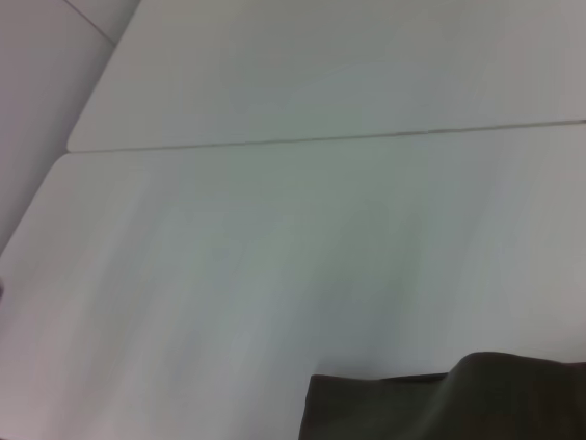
The table near (378, 137) — depth?
1) 308 cm 2) 53 cm 3) 95 cm 4) 171 cm
Answer: 2) 53 cm
The spot at (371, 309) — depth?
1) 8 cm 2) 45 cm 3) 14 cm 4) 25 cm
Answer: 2) 45 cm
The spot at (400, 101) — depth?
1) 30 cm 2) 53 cm
Answer: 2) 53 cm
The spot at (566, 218) — depth?
1) 66 cm 2) 39 cm
Answer: 2) 39 cm
The spot at (379, 70) — depth?
1) 57 cm 2) 26 cm
Answer: 1) 57 cm
